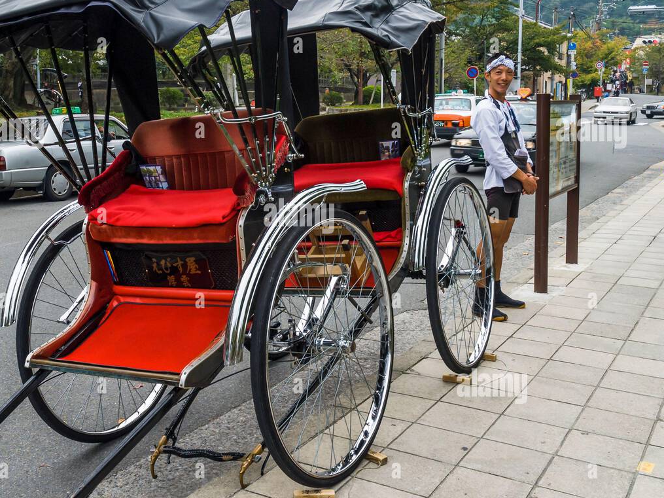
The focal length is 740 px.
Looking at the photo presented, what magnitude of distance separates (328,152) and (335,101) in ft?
96.1

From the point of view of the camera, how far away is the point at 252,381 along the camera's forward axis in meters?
2.81

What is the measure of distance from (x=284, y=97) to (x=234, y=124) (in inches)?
17.1

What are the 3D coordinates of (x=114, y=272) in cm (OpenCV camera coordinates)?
(-113, 12, 379)

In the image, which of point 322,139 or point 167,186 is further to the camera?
point 322,139

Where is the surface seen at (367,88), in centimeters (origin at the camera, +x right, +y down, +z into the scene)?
(197, -899, 4151)

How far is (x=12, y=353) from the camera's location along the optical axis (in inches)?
201

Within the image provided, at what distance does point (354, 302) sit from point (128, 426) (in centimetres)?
140

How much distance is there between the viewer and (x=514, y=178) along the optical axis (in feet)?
19.3

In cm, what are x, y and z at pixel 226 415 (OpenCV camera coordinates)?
(-59, 94, 412)

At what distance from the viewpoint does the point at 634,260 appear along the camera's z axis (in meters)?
7.89

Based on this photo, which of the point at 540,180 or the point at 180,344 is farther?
the point at 540,180

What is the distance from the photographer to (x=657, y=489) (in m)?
3.18

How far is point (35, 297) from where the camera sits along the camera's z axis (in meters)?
3.63

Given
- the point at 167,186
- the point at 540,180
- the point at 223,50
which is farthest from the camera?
the point at 540,180

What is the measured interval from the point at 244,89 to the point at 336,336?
1.27 m

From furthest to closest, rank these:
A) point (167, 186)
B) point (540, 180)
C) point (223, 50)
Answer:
point (540, 180) > point (223, 50) > point (167, 186)

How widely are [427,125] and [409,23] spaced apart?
78 centimetres

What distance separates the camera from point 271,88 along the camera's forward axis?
12.2 ft

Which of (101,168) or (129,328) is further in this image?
(101,168)

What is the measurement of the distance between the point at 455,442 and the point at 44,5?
2.71 m

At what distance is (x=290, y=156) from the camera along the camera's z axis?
376 cm

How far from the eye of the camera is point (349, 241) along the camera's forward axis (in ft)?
13.0
